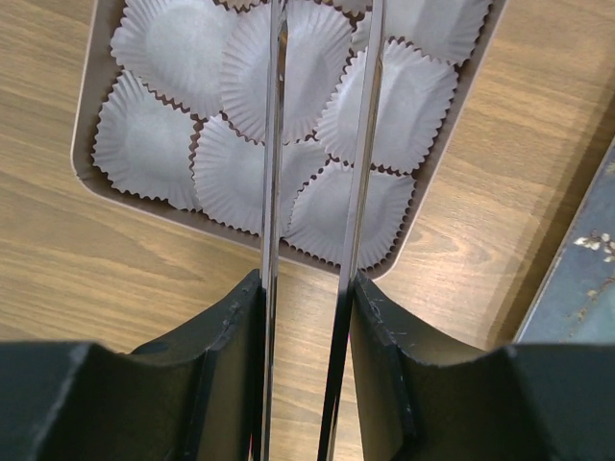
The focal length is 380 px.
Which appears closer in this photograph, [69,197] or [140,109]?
[140,109]

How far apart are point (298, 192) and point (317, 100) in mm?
53

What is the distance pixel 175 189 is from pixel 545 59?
0.784ft

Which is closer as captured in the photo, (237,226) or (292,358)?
(237,226)

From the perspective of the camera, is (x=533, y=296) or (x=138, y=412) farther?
(x=533, y=296)

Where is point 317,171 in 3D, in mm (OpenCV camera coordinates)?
(4, -37, 222)

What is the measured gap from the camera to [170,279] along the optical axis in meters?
0.276

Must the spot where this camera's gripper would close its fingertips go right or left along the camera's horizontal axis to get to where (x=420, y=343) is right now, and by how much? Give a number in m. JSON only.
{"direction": "right", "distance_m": 0.024}

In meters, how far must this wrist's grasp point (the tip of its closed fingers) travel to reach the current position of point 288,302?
0.133

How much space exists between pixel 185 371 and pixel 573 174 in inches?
10.84

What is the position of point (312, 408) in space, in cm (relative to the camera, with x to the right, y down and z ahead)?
(0.2, 14.2, 30.2)

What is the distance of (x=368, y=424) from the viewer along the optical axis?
0.315 feet

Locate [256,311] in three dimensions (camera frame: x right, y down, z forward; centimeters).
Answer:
(-1.7, 2.4, 11.6)

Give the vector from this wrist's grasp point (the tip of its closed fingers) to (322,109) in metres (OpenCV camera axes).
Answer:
(0.008, -0.087, 0.061)

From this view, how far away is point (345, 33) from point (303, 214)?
0.106 metres

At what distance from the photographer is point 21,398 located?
0.031 metres

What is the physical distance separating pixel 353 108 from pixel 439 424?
186mm

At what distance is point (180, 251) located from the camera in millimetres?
270

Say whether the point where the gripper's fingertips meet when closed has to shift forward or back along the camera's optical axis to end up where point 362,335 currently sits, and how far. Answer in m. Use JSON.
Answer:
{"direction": "back", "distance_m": 0.047}

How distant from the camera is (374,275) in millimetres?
208

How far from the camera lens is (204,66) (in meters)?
0.205

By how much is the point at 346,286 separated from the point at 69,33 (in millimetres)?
242

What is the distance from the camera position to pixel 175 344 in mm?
77

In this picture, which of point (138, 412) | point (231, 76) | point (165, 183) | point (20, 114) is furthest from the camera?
point (20, 114)

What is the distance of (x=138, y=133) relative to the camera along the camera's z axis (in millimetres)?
224

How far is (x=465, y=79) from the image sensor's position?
0.197 meters

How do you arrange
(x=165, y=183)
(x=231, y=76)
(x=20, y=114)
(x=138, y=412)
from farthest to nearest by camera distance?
(x=20, y=114)
(x=165, y=183)
(x=231, y=76)
(x=138, y=412)
